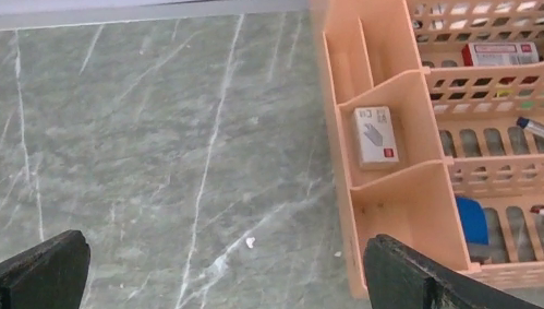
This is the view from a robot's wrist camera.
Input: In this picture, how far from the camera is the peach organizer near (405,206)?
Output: about 42.7cm
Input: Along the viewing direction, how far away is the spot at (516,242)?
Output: about 42.3cm
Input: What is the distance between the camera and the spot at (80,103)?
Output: about 46.1cm
